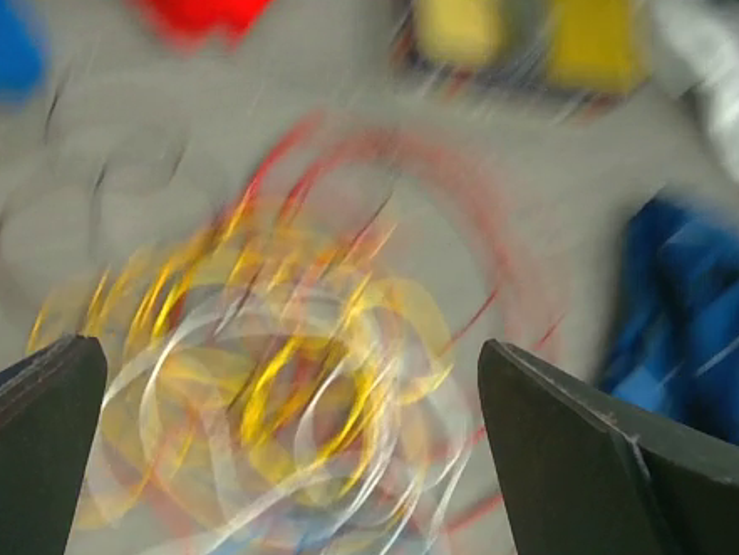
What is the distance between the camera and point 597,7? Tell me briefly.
Approximately 0.504 m.
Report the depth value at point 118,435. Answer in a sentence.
The depth is 0.333 m.
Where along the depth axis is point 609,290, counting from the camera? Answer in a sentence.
Point 609,290 sits about 0.480 m away.
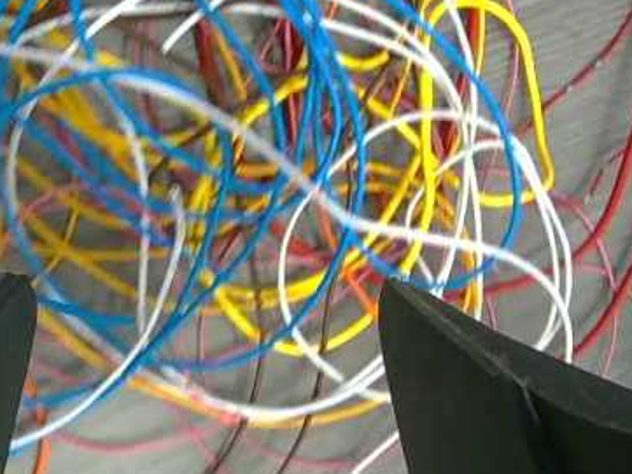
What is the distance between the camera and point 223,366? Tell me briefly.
Approximately 0.201 m.
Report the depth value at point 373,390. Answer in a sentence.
The depth is 0.220 m.
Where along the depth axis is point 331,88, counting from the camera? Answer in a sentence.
Point 331,88 sits about 0.173 m away.
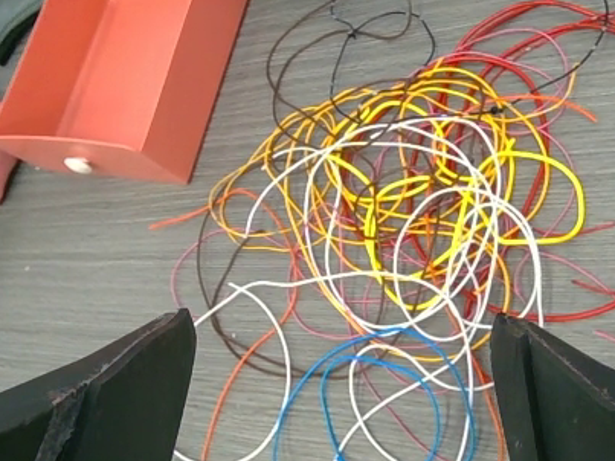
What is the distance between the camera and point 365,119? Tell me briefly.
Approximately 0.421 m.
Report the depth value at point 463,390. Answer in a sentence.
The depth is 0.316 m.
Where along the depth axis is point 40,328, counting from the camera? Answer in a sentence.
Point 40,328 sits about 0.513 m away.
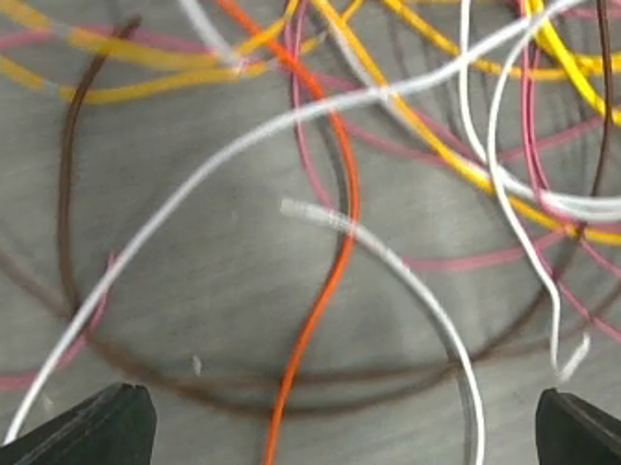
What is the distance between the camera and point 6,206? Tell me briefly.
Approximately 0.161 m.
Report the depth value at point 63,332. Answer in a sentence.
The depth is 0.166 m.
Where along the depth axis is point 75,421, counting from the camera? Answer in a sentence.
Point 75,421 sits about 0.119 m away.
